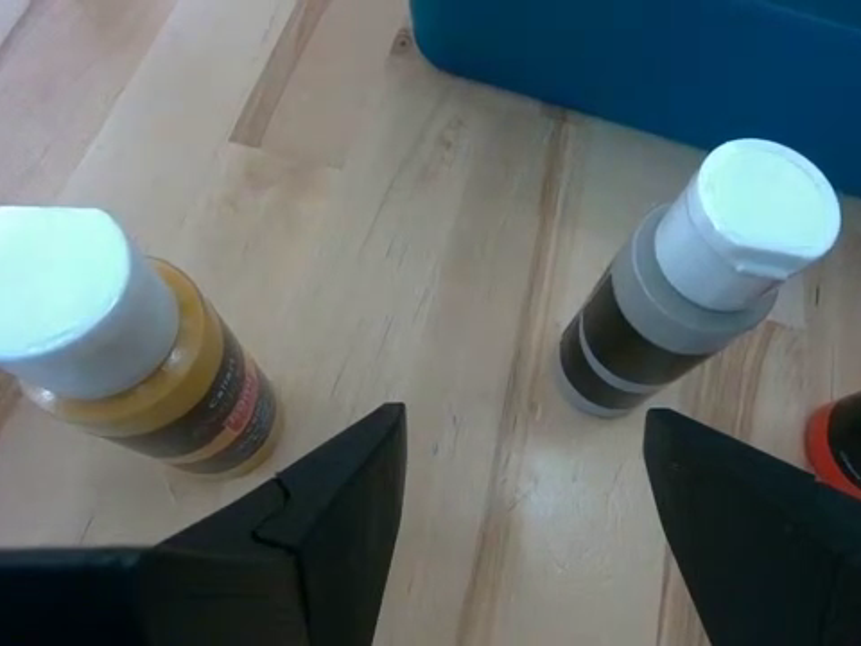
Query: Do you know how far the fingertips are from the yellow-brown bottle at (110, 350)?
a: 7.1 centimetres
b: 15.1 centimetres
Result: a
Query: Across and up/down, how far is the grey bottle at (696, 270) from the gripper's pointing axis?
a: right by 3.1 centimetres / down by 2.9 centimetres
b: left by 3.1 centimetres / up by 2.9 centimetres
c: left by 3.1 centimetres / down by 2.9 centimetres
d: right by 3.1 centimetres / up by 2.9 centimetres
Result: d
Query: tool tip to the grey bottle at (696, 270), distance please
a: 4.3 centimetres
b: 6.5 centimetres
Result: a
